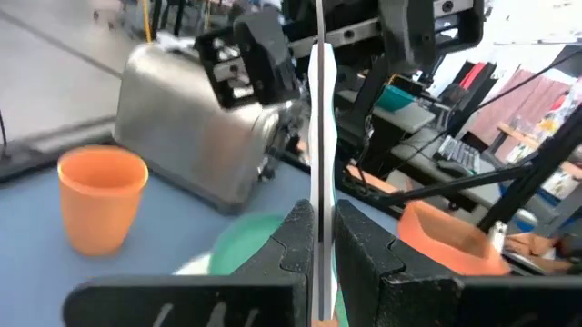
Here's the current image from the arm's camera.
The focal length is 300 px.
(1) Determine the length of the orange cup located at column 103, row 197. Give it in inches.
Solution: It's about 4.8 inches long.
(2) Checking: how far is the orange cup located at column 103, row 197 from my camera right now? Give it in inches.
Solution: The orange cup located at column 103, row 197 sits about 10.8 inches away.
